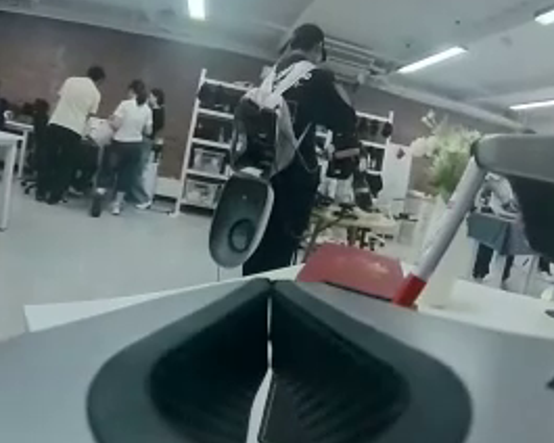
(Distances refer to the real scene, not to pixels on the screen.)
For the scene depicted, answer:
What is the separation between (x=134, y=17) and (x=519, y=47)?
5399 mm

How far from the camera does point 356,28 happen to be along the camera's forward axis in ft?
11.807

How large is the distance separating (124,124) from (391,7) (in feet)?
10.865

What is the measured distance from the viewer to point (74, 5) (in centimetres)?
340.8

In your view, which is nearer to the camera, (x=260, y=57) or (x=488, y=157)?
(x=488, y=157)

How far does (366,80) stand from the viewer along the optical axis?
4312 mm

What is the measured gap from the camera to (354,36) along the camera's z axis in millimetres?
3851

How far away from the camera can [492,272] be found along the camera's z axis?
8.204 ft

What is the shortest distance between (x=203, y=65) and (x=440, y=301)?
446.6 cm

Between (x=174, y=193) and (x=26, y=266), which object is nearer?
(x=26, y=266)

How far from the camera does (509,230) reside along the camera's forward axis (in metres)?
2.177

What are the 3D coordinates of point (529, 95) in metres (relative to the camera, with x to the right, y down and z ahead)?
(4.199, -1.796, 4.119)

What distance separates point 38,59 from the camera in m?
3.514

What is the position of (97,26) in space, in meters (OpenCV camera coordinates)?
(-2.670, -2.713, 3.583)

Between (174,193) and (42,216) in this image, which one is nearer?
(42,216)

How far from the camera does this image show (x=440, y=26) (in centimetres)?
310.9

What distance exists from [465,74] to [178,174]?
483.0cm

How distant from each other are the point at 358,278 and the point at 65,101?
3.495m

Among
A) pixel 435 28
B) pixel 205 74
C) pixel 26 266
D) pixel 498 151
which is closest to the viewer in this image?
pixel 498 151

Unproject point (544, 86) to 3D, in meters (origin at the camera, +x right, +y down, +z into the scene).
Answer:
(4.515, -1.927, 4.041)

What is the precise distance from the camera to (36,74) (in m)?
3.569

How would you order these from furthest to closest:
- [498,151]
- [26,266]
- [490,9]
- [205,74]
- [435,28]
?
[205,74] > [435,28] > [490,9] > [26,266] > [498,151]

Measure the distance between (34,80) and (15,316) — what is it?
13.304 feet
